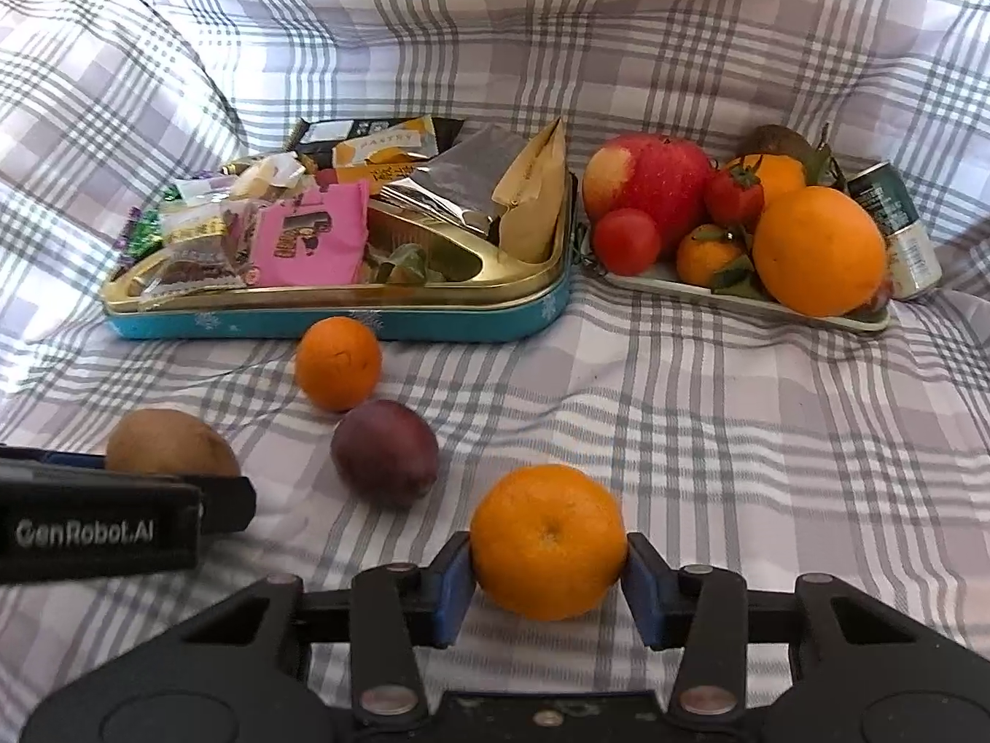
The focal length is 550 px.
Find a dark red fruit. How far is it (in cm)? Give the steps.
Pixel: (625, 240)
Endpoints: (602, 216), (651, 265)
Size in the image = sqrt((651 - 602)^2 + (265 - 216)^2) = 69 px
Physical size ≈ 3.4 cm
Distance = focal length * physical size / size in the image = 550 * 3.4 / 69 = 27.1 cm
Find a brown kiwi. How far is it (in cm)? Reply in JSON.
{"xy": [151, 441], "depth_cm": 14.3}
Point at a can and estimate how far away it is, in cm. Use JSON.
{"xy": [880, 191], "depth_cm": 29.9}
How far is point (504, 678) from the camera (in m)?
0.15
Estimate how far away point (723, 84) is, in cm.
31.3
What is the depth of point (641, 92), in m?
0.34
